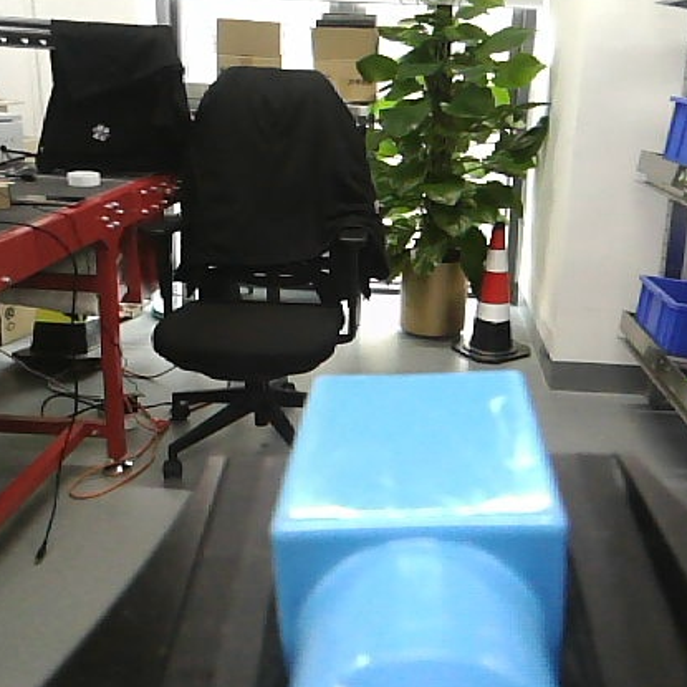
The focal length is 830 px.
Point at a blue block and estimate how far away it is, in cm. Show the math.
Pixel: (421, 518)
Edges: (273, 543), (565, 543)
Span in the image = 565 − 273 = 292 px
Physical span ≈ 2.8 cm
Depth = focal length × physical span / span in the image = 830 × 2.8 / 292 = 8.0 cm
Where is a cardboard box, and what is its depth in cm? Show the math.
Pixel: (244, 42)
Edges: (217, 44), (280, 44)
Span in the image = 280 − 217 = 63 px
Physical span ≈ 22.0 cm
Depth = focal length × physical span / span in the image = 830 × 22.0 / 63 = 289.8 cm
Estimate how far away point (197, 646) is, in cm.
7.7
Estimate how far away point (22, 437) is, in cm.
242.5
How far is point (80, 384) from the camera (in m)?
2.748
